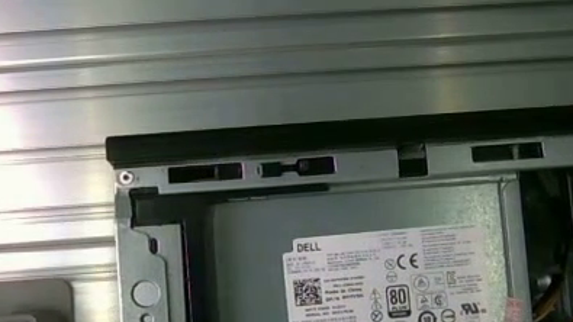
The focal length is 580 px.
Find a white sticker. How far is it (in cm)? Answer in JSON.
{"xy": [392, 286], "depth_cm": 21.7}
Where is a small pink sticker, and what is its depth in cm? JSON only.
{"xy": [514, 311], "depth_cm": 21.7}
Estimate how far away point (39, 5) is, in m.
0.38
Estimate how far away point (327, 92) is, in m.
0.38
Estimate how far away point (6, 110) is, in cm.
37.6
